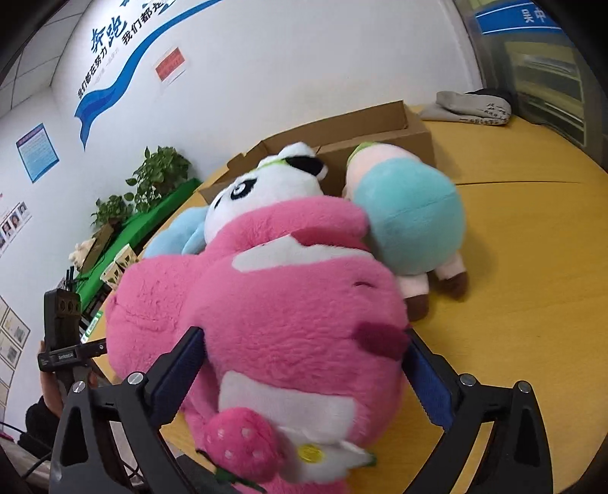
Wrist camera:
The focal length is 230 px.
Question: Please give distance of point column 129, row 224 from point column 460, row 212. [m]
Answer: 1.938

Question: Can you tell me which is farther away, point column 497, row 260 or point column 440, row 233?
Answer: point column 497, row 260

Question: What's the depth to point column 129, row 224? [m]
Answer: 1.418

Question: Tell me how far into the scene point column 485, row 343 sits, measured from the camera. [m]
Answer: 0.132

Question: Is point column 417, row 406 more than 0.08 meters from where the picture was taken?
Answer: yes

